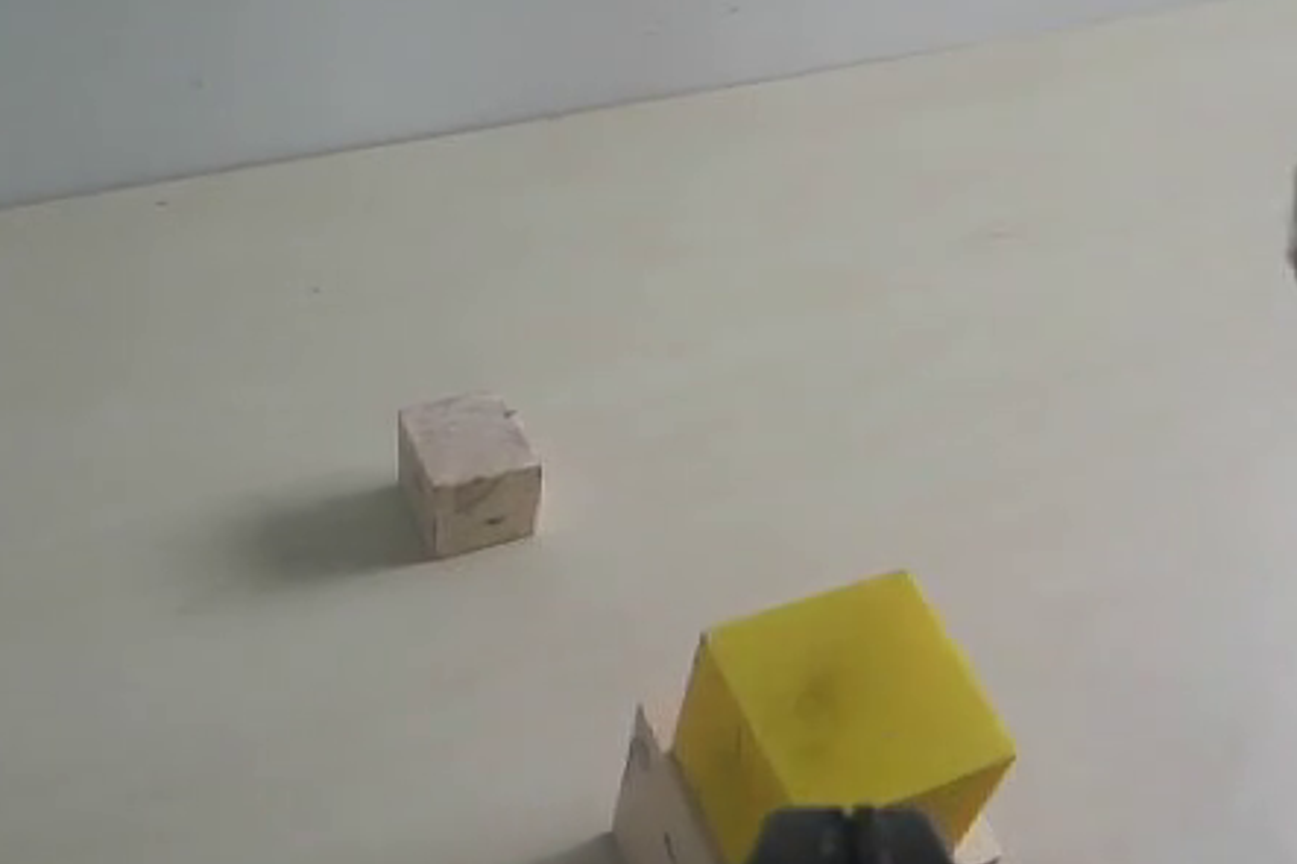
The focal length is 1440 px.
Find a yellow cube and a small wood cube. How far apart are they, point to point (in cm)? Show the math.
Yellow cube: pixel (835, 698), depth ≈ 35.3 cm
Small wood cube: pixel (464, 452), depth ≈ 50.2 cm
Offset in the image plane ≈ 14.7 cm
Depth offset = 50.2 - 35.3 = 14.9 cm
Straight-line distance = √(offset in the image plane² + depth offset²) = √(14.7² + 14.9²) = 20.9 cm
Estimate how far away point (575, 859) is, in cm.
46.2
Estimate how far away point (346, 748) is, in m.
0.469
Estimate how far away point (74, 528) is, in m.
0.498
